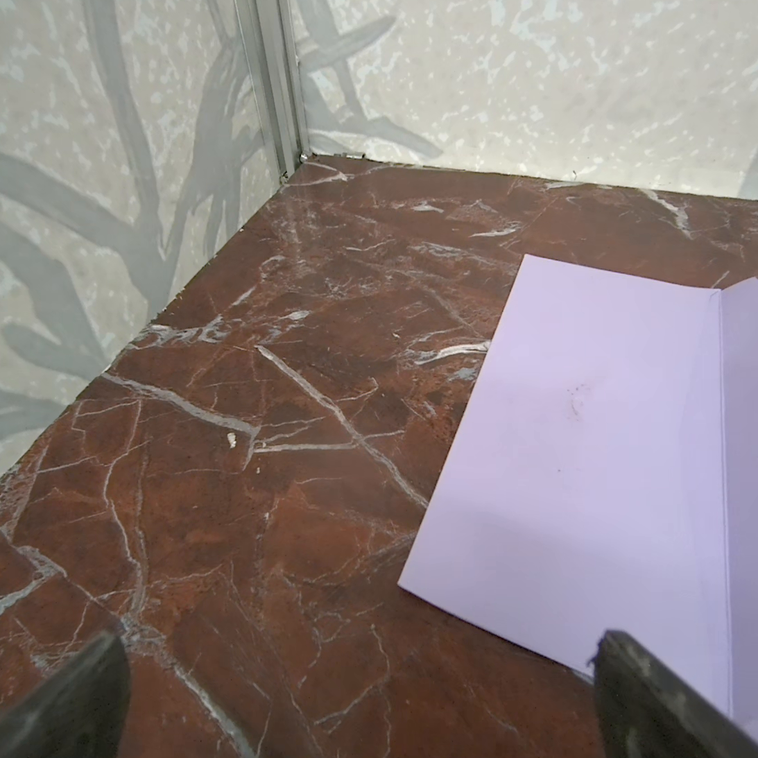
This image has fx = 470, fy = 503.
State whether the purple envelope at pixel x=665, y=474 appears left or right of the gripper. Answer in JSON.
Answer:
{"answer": "right"}
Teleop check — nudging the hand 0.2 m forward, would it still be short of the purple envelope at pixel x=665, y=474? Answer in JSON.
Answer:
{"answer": false}
